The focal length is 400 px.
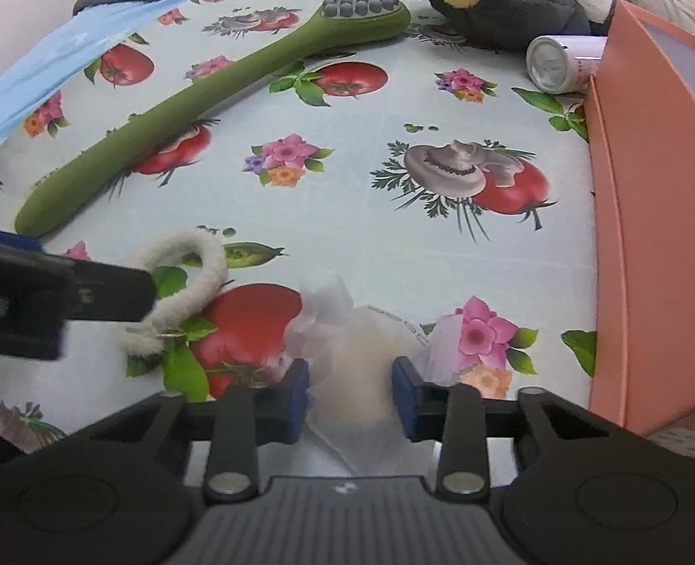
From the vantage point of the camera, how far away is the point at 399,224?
234 millimetres

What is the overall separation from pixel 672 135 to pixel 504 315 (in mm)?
131

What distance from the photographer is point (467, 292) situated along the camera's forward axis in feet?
0.674

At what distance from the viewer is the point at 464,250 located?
222 millimetres

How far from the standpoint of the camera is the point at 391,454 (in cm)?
13.9

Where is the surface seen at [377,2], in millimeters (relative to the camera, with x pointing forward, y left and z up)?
(338, -31, 287)

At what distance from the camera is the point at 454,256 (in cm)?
22.0

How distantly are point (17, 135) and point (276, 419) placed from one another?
32.9 centimetres

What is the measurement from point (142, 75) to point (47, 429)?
35.9 cm

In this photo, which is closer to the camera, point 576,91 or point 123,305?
point 123,305

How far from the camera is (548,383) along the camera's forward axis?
0.571ft

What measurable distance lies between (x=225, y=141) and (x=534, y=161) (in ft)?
0.775

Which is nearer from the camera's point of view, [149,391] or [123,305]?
[123,305]

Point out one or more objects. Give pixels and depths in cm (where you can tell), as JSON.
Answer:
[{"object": "hair tie", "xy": [184, 279]}, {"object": "green brush", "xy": [212, 95], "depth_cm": 29.3}]

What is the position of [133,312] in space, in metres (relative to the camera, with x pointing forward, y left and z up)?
(0.126, 0.075, -0.011)

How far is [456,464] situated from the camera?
0.062 meters

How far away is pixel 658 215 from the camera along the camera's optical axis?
0.476 feet
